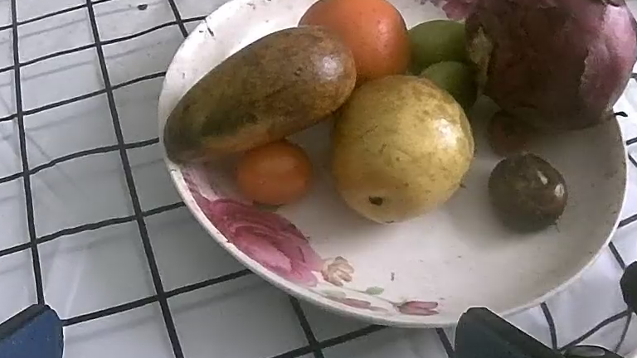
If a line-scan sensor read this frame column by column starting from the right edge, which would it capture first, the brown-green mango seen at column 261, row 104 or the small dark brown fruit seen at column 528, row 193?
the small dark brown fruit
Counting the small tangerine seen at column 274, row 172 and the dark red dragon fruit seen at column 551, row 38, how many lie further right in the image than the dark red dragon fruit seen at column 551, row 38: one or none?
none
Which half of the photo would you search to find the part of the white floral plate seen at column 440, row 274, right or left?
right
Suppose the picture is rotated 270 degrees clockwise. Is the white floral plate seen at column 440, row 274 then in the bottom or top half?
top
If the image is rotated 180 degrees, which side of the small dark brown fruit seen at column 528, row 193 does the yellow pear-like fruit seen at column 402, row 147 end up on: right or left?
right
